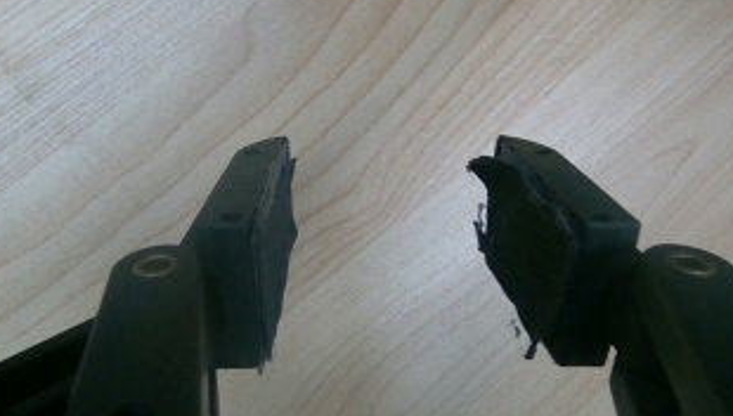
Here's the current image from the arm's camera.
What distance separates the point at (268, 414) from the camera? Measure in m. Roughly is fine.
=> approx. 0.17 metres
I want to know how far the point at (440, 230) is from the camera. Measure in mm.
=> approx. 174 millimetres
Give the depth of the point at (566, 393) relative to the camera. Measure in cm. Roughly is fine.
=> approx. 18 centimetres
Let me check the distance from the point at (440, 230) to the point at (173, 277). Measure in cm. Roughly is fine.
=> approx. 11 centimetres
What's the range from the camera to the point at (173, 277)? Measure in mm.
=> approx. 73 millimetres
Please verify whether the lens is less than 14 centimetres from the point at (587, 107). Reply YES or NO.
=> NO
